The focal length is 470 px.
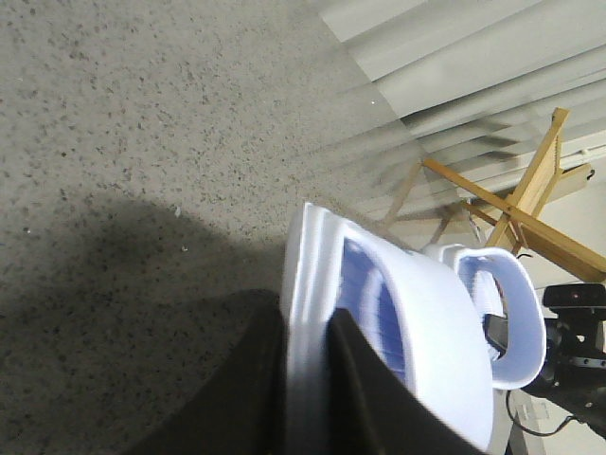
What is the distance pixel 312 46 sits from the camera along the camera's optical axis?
1.656ft

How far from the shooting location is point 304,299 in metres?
0.106

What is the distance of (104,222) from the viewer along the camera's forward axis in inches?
7.46

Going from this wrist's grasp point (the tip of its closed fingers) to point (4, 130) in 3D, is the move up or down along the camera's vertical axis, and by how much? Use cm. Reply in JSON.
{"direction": "up", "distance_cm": 6.0}

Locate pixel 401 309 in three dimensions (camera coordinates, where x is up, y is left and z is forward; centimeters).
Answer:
(-2.9, -2.8, 13.5)

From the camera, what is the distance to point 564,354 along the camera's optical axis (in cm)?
43.3

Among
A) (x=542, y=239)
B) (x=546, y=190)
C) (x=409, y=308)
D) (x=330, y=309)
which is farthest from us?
(x=546, y=190)

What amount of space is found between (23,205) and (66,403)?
2.67 inches

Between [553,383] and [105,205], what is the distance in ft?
1.343

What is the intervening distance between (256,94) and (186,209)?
0.462ft

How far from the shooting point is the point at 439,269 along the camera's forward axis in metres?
0.157

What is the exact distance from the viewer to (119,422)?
0.173m

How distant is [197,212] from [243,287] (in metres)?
0.053

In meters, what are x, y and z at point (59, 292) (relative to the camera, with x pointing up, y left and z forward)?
(-0.029, 0.085, 0.164)

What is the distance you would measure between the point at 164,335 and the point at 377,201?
41.5 cm

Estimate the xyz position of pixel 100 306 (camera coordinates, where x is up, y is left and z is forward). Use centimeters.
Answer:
(-3.7, 7.7, 17.8)

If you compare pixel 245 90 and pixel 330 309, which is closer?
pixel 330 309

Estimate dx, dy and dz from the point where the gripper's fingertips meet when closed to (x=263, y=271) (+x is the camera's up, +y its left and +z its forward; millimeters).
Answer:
(-6, 25, 175)

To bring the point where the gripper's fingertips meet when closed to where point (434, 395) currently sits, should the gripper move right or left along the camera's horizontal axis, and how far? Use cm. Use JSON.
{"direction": "right", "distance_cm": 3.7}

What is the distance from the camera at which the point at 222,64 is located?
314mm

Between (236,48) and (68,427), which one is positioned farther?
(236,48)

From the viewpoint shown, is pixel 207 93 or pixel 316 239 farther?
pixel 207 93

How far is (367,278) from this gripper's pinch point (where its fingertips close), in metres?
0.042

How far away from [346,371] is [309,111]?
0.379 m

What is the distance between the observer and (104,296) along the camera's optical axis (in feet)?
0.591

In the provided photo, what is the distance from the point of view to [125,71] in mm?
225

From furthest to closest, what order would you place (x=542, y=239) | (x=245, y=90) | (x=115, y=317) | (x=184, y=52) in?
(x=542, y=239) > (x=245, y=90) > (x=184, y=52) > (x=115, y=317)
